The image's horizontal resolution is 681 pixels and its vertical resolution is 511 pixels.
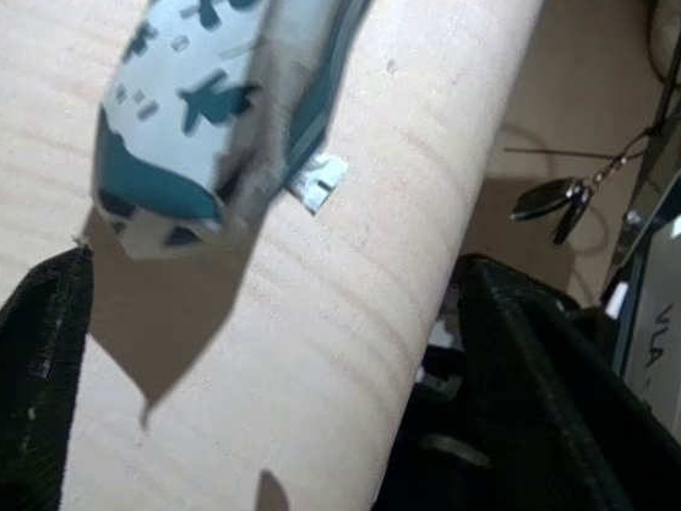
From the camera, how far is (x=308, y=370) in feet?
0.852

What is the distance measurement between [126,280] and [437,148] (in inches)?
5.16

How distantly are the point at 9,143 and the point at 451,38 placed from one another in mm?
180

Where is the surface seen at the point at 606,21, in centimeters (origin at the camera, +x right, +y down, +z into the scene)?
(46.5, -41.7, 153.8)

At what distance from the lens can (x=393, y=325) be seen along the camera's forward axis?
0.280 m

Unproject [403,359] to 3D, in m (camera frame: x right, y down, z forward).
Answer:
(0.020, 0.037, 0.282)

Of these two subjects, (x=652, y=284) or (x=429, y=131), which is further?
(x=652, y=284)

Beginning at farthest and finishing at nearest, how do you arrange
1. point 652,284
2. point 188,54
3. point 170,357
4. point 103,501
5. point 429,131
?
point 652,284 → point 429,131 → point 170,357 → point 103,501 → point 188,54

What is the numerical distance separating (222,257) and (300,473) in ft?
0.246

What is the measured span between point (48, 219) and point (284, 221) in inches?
3.16

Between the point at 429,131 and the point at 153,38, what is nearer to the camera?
the point at 153,38

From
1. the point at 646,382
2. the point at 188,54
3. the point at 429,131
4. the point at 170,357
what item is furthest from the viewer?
the point at 646,382

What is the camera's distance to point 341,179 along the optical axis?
29.0 cm

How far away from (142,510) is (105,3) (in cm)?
18.2

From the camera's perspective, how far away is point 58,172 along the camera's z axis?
0.840ft

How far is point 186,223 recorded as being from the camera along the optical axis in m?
0.173

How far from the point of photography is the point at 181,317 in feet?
0.824

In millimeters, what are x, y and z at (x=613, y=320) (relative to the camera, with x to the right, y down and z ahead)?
(146, 36, 461)

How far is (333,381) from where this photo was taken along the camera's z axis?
0.859 feet

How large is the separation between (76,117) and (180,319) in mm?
81

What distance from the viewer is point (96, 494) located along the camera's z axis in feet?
0.728

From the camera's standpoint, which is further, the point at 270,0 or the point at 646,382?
the point at 646,382

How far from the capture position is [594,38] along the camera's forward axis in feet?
4.958
